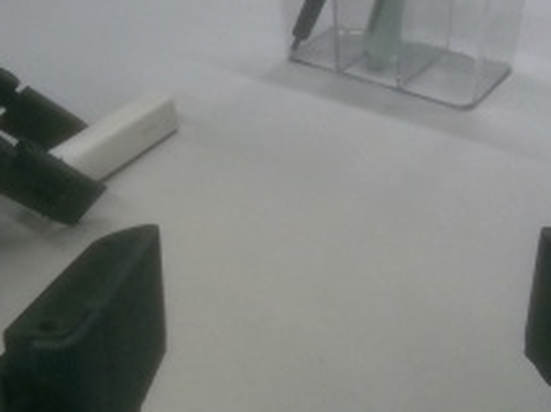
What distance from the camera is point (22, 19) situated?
0.462 m

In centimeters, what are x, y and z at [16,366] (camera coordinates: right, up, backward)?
(-3.0, -1.8, -6.5)

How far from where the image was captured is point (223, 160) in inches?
11.32

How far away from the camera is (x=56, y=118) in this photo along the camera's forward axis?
279 millimetres

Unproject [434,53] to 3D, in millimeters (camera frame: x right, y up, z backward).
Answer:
(82, 78, -290)

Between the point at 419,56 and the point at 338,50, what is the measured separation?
0.052 metres

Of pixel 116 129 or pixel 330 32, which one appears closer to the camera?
pixel 116 129

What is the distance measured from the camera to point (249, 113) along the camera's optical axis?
0.319 metres

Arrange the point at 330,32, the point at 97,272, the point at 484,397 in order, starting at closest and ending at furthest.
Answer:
the point at 97,272
the point at 484,397
the point at 330,32

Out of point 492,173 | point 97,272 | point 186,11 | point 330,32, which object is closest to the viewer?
point 97,272

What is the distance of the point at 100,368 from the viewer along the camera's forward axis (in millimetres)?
71

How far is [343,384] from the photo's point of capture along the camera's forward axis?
18.5 centimetres

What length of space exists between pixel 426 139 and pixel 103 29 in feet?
0.883

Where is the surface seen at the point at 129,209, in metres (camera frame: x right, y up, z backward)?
(-0.068, -0.002, -0.266)

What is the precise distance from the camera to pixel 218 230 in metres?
0.249

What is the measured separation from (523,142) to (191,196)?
0.163m

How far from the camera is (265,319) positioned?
20.9cm

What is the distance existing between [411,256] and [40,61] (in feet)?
0.997

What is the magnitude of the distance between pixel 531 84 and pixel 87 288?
30.0 centimetres

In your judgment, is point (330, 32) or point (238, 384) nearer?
point (238, 384)

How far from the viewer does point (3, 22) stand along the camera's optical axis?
0.462 m

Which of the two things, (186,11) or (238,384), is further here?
(186,11)

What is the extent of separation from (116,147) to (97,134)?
1.0 centimetres
